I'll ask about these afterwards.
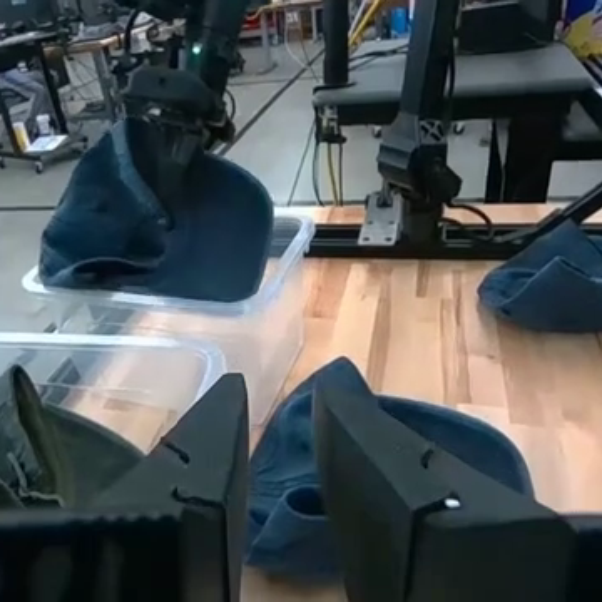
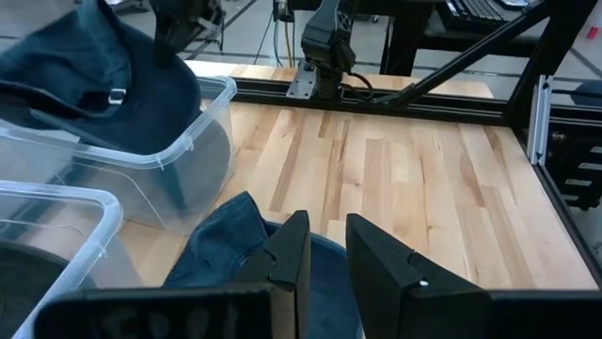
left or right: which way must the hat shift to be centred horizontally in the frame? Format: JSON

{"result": "right"}

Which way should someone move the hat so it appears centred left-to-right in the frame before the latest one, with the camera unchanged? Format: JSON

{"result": "right"}

